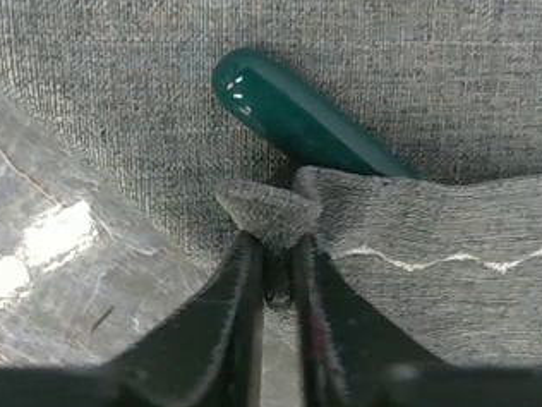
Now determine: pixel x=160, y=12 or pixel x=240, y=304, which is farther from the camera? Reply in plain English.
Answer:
Between pixel x=240, y=304 and pixel x=160, y=12, the one that lies farther from the camera is pixel x=160, y=12.
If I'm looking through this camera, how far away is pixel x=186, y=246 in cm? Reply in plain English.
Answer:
In this image, the depth of pixel x=186, y=246 is roughly 16.1 cm.
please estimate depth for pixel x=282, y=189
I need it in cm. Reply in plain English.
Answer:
From the viewpoint of this photo, pixel x=282, y=189 is 14.6 cm away.
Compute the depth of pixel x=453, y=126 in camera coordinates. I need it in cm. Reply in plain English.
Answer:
Pixel x=453, y=126 lies at roughly 16.5 cm from the camera.
